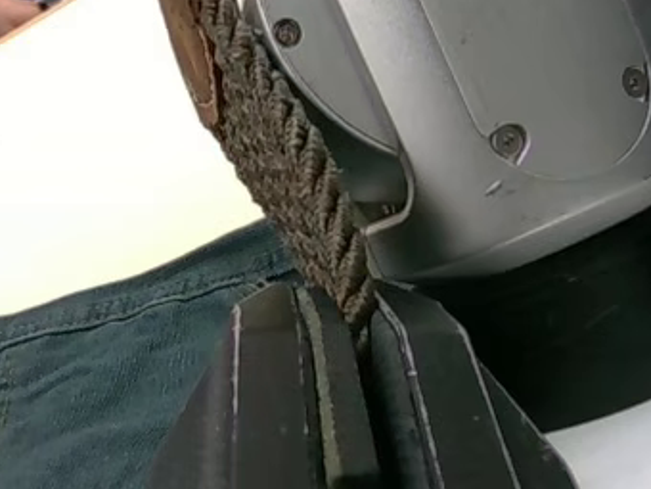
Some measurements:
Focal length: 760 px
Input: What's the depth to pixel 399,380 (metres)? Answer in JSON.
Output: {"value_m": 0.068}
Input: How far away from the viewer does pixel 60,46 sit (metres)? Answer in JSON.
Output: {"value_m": 0.540}
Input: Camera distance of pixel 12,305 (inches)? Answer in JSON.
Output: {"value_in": 13.0}
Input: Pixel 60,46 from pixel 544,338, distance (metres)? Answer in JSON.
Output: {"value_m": 0.504}
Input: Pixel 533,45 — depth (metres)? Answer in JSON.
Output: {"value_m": 0.105}
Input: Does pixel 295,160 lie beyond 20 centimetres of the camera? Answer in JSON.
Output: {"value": false}
